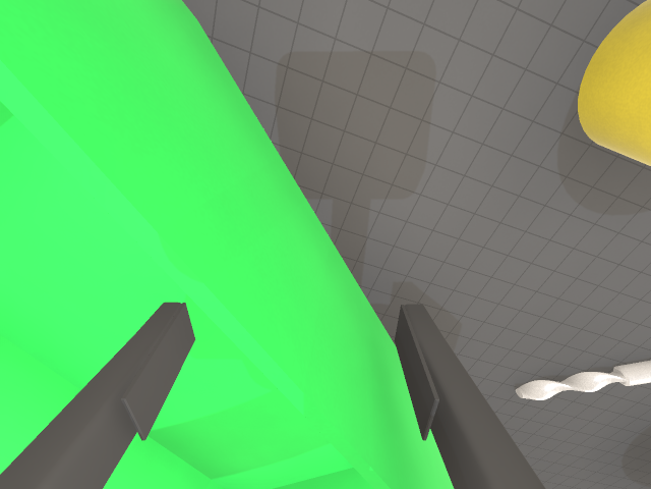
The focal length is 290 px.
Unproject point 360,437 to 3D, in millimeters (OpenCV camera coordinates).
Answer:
(8, 44, 66)

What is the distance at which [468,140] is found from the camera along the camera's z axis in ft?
0.34

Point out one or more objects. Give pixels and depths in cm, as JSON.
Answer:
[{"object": "bin", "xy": [211, 233], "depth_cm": 4.8}]

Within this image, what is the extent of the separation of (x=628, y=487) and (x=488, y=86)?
0.32 meters

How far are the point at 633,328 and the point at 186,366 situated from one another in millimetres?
233

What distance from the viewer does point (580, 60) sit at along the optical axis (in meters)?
0.09

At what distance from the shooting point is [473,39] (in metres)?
0.09

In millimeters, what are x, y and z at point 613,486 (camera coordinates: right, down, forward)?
(221, 185, 223)

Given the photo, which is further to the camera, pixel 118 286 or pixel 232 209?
pixel 118 286

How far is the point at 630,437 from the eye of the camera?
0.631 ft

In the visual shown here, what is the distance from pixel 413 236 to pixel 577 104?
7.0 centimetres

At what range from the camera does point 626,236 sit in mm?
123

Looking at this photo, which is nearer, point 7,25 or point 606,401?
point 7,25

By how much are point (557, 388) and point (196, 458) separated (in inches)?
9.22

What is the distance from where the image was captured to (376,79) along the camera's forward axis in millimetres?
97

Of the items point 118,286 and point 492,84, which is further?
point 118,286

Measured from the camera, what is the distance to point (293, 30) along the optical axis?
0.09m

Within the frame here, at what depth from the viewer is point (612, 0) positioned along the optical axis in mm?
86
